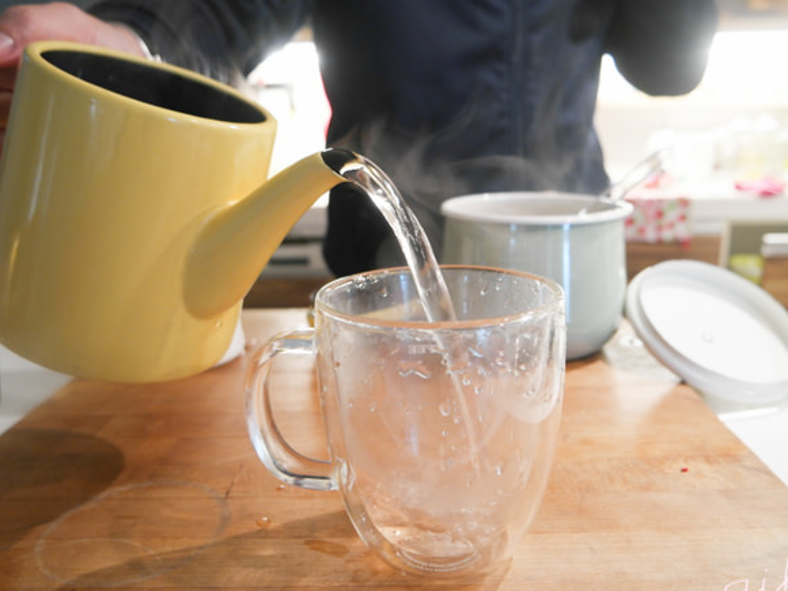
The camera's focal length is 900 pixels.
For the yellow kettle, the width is 0.136 m.
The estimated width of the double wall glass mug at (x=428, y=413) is 0.120 m.
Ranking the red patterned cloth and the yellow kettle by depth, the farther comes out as the red patterned cloth.
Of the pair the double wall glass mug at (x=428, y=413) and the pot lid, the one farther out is the pot lid.
